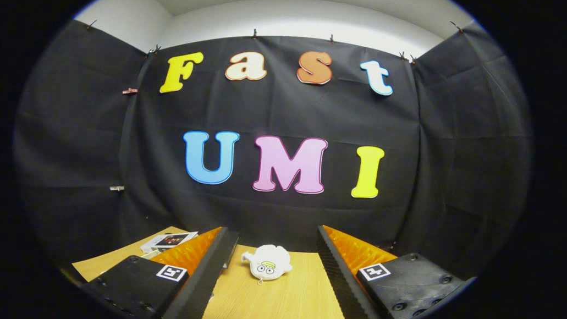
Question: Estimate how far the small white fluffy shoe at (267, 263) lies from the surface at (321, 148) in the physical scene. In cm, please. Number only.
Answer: 64.6

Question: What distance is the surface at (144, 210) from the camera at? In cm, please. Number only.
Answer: 91.5

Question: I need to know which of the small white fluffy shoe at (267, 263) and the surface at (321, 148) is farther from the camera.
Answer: surface at (321, 148)

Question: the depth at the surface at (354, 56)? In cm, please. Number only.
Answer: 88.6

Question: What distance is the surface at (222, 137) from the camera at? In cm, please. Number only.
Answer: 90.5

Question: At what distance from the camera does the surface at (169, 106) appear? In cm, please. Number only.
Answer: 90.8

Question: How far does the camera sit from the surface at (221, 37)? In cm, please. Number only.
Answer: 92.6

